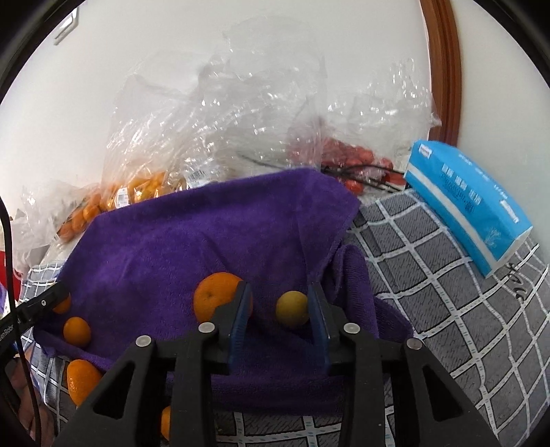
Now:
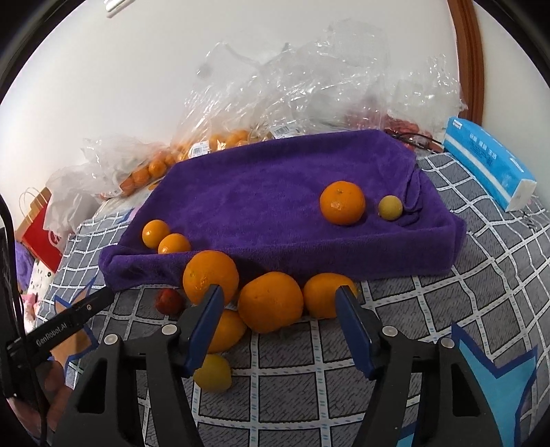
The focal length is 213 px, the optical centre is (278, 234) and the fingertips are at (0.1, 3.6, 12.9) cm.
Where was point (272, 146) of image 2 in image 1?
[179, 199]
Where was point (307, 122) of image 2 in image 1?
[228, 160]
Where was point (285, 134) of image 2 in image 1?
[200, 179]
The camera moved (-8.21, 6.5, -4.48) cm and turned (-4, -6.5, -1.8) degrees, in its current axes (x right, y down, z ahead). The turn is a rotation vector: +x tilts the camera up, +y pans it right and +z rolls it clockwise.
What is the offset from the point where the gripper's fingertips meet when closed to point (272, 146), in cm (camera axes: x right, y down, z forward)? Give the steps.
In image 1: (179, 199)
Lens distortion: too large to triangulate
Depth ≈ 28.7 cm
Right of the camera ≈ -0.9 cm
Down from the camera ≈ -12.6 cm
From the fingertips = (right, down, depth) - fingertips = (-0.9, -12.6, 28.7) - (0.1, 3.6, 12.9) = (-1.0, -16.2, 15.8) cm
Between the fingers? no
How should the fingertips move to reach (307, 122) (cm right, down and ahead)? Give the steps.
In image 1: (228, 160)
Lens distortion: too large to triangulate
Depth ≈ 29.0 cm
Right of the camera ≈ 4.4 cm
Down from the camera ≈ -17.0 cm
From the fingertips = (right, down, depth) - fingertips = (4.4, -17.0, 29.0) - (0.1, 3.6, 12.9) = (4.3, -20.6, 16.1) cm
Between the fingers? no
